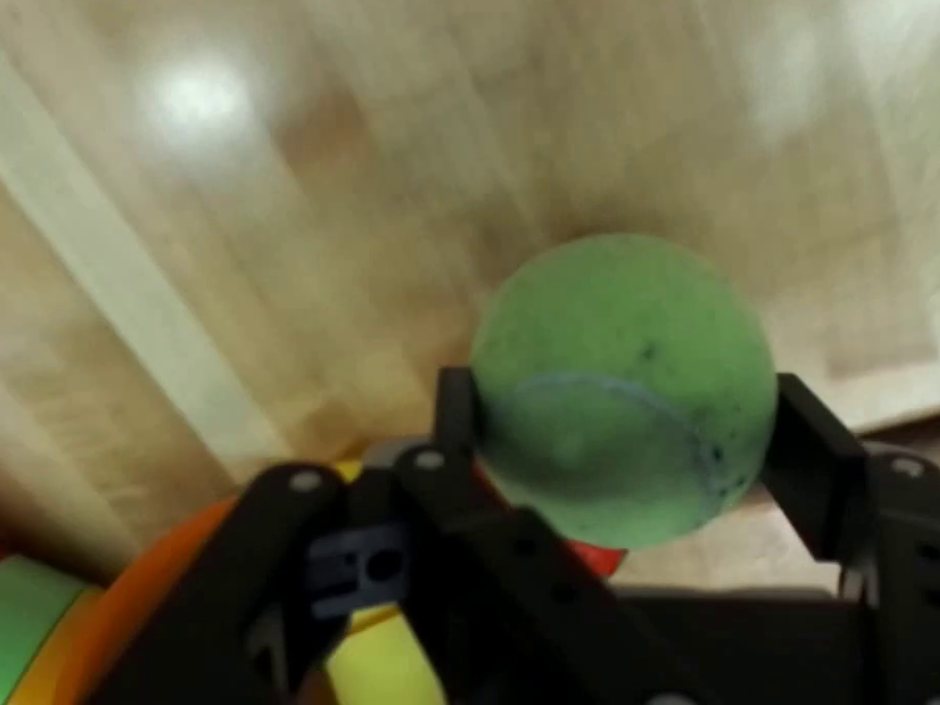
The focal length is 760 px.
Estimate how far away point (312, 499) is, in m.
0.11
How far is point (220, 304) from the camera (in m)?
0.22
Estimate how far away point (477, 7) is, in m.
0.17
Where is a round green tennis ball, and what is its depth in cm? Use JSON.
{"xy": [619, 353], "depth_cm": 13.0}
